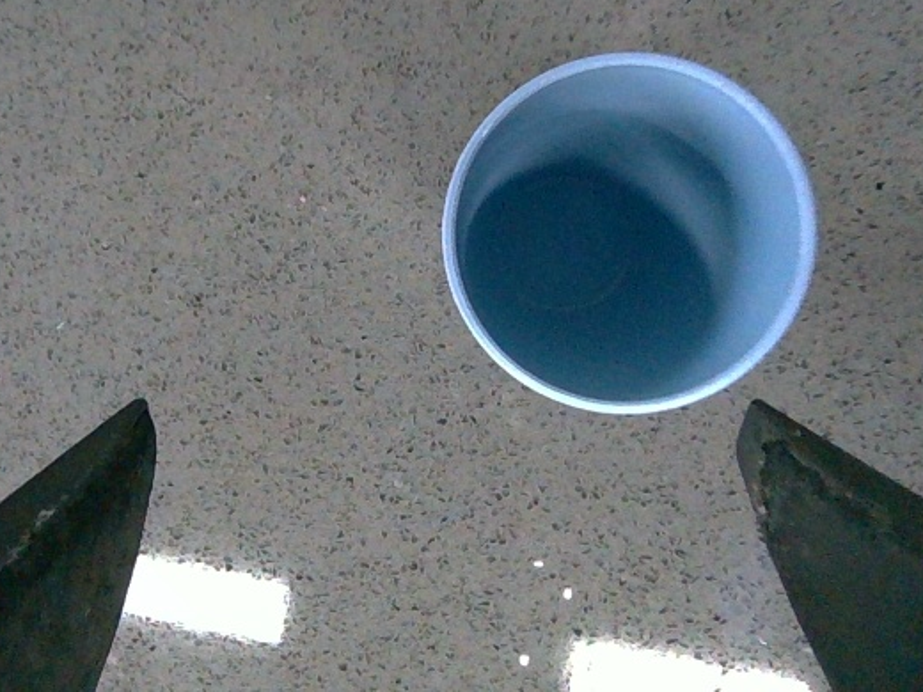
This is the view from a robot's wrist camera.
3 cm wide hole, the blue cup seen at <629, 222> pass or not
No.
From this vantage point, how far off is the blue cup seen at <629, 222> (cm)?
24.8 cm.
